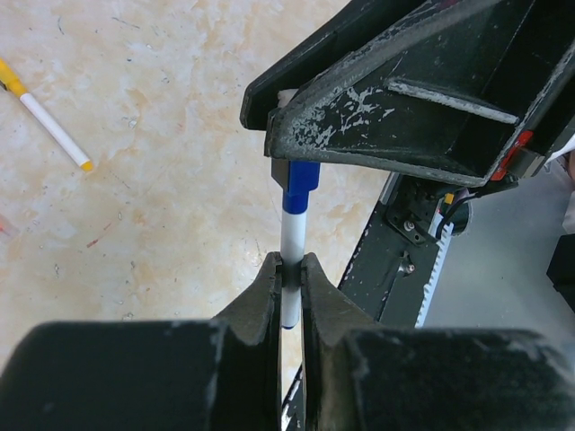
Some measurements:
[request] Please tell me the depth of the white pen at (x=290, y=235) as seen from the camera. Use inches. Format: JSON
[reply] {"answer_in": 4.9}
[request] i need the depth for point (x=66, y=20)
Use inches. Format: JSON
[reply] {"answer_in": 12.0}
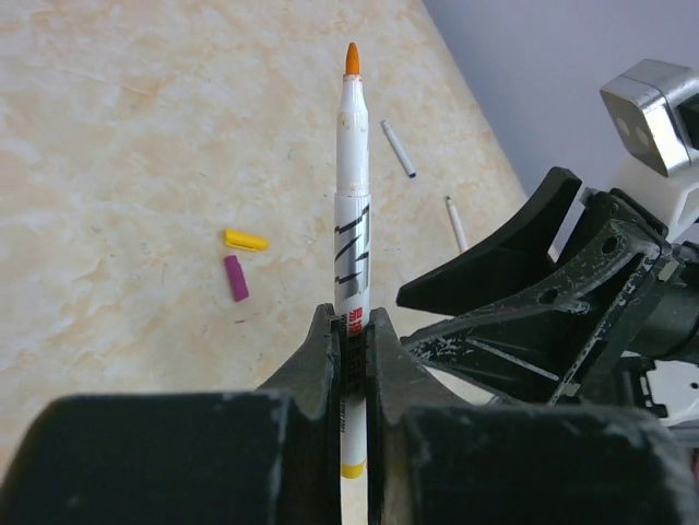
[request] Please tell me the depth of the pen at (x=352, y=220) as seen from the camera. Use inches. Format: JSON
[reply] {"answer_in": 4.3}
[request] i need the depth for point (x=280, y=172)
Use inches. Format: JSON
[reply] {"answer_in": 17.6}
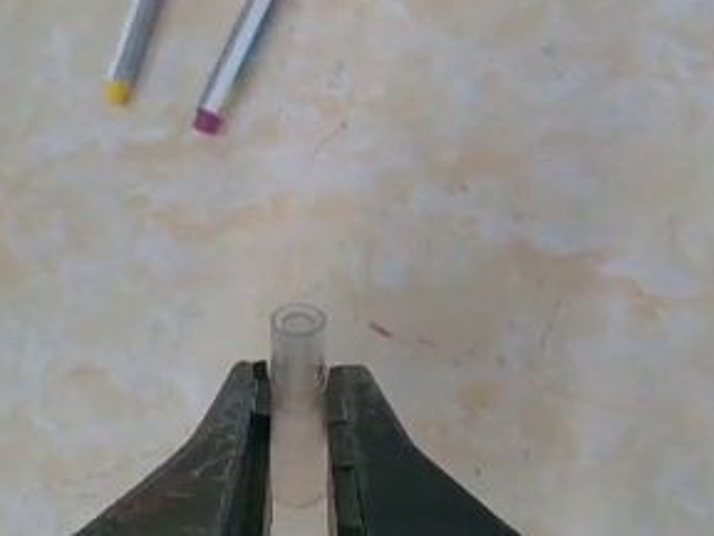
[request] Please tell me the depth of point (x=546, y=174) as seen from the camera. Use inches. Format: JSON
[reply] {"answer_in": 12.7}
[request] i need the depth for point (x=142, y=53)
Use inches. Format: JSON
[reply] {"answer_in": 15.6}
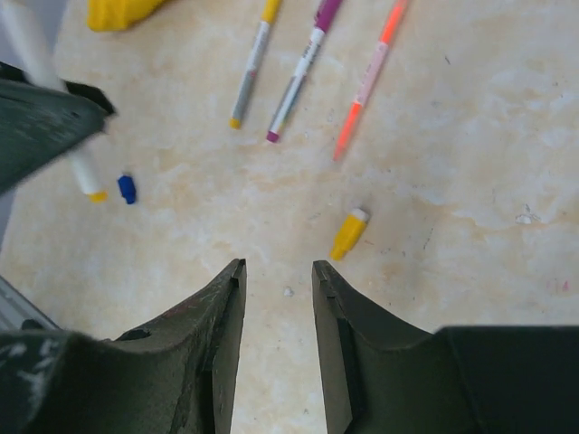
[request] Please tell me the depth of the blue cap at (x=128, y=189) as seen from the camera. Use inches. Format: JSON
[reply] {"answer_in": 15.4}
[request] i need the depth for point (x=219, y=332)
Use inches. Format: JSON
[reply] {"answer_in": 3.5}
